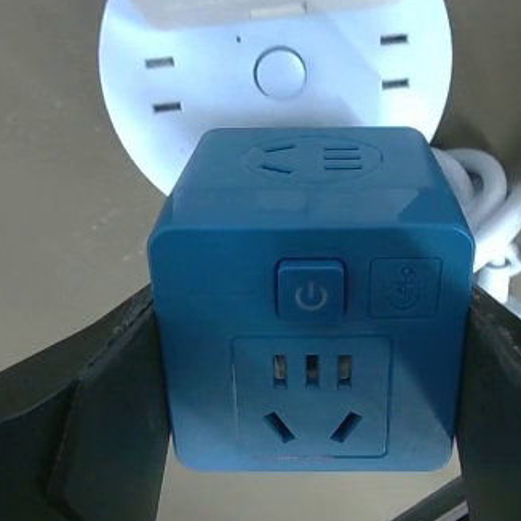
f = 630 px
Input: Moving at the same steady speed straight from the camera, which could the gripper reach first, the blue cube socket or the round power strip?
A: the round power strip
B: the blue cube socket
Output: B
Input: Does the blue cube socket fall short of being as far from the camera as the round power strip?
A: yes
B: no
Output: A
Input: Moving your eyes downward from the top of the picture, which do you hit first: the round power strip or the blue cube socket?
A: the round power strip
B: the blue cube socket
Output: A
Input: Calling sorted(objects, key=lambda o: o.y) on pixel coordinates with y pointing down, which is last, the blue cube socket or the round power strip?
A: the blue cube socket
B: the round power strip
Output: A
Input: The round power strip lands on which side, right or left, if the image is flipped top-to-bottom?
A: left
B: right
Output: B
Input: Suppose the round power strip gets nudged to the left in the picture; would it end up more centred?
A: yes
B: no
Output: A
